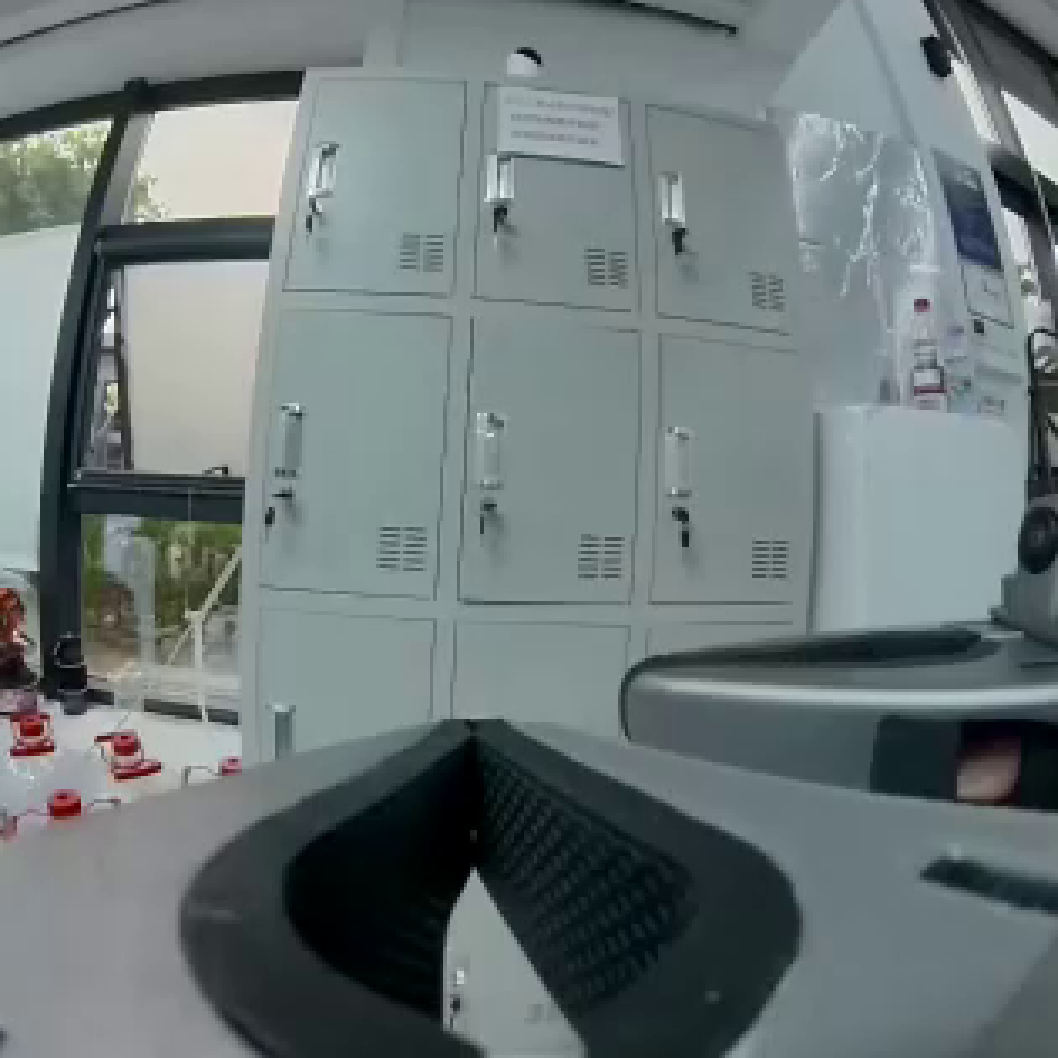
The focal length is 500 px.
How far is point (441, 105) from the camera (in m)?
0.751
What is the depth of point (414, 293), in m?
0.735
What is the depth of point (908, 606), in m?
0.693
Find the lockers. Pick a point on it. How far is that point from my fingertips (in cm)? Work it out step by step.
Where the fingertips would meet: pixel (497, 712), depth ≈ 11.0 cm
Lockers: pixel (539, 428), depth ≈ 73.3 cm
Ahead = object depth - fingertip depth = 73.3 - 11.0 = 62.3 cm
Right of the fingertips ≈ 10.4 cm
Down from the fingertips ≈ -12.9 cm
Straight-line distance = sqrt(ahead^2 + right^2 + down^2) = sqrt(62.3^2 + 10.4^2 + (-12.9)^2) = 64.5 cm
